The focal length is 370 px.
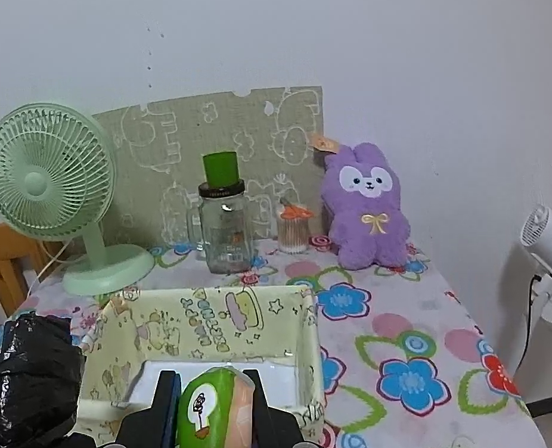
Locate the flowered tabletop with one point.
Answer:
(408, 376)

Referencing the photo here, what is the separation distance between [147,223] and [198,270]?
0.580ft

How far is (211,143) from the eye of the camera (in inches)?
25.76

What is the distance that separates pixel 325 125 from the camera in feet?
2.137

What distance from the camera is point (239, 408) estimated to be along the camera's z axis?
7.7cm

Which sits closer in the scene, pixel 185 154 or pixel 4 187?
pixel 4 187

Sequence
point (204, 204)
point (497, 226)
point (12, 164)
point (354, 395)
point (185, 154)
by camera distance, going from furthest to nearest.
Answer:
point (497, 226), point (185, 154), point (204, 204), point (12, 164), point (354, 395)

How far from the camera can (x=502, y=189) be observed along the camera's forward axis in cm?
69.3

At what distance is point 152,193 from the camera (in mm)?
680

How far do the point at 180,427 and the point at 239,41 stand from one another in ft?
2.097

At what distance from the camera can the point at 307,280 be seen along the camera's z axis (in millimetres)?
548

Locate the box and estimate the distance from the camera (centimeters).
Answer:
(211,317), 34.3 centimeters

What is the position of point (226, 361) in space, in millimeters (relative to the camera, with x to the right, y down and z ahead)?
(-49, 141, 357)

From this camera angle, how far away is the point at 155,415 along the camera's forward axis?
8.0 centimetres

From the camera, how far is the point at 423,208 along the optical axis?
2.313ft

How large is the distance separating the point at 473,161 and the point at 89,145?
2.273ft

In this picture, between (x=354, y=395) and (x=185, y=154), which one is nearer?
(x=354, y=395)

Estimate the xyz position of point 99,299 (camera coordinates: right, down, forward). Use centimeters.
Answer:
(-27.6, 11.5, 52.1)

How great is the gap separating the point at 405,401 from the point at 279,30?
0.590 meters
